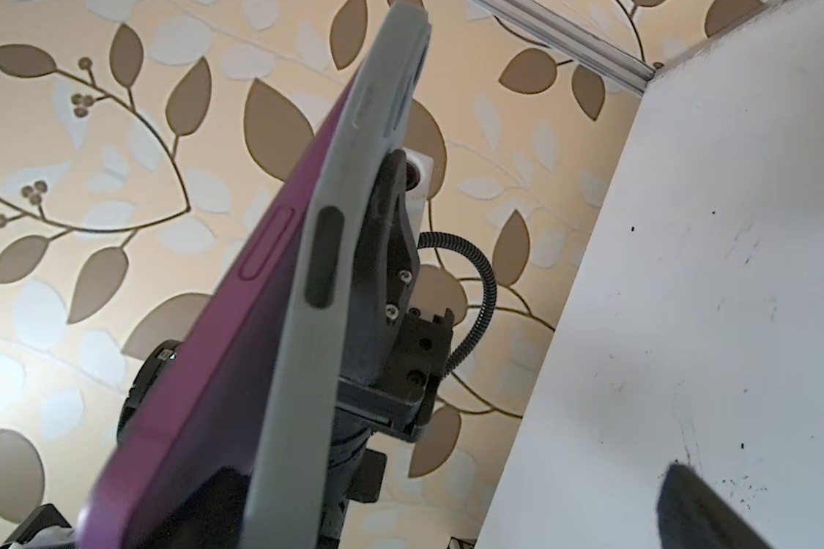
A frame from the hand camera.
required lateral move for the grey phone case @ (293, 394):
left
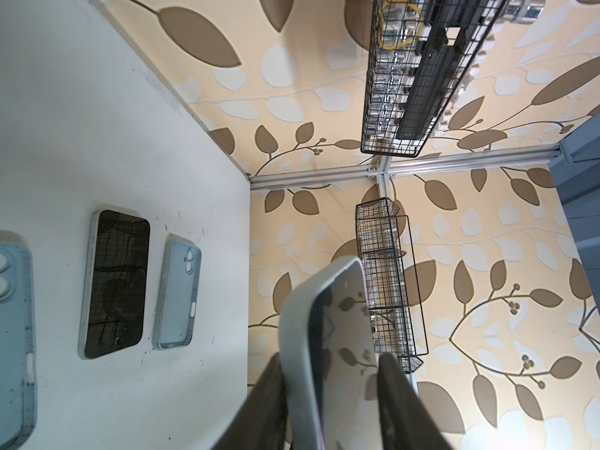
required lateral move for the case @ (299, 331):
left
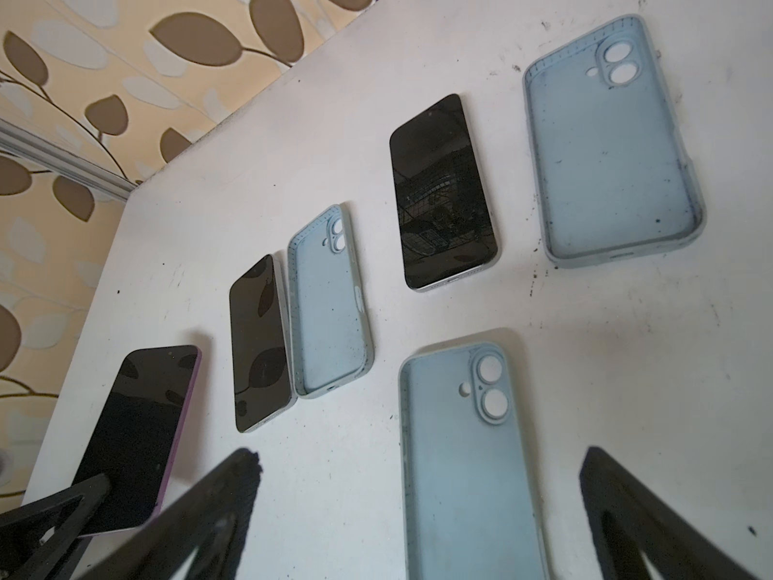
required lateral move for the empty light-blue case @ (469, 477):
right
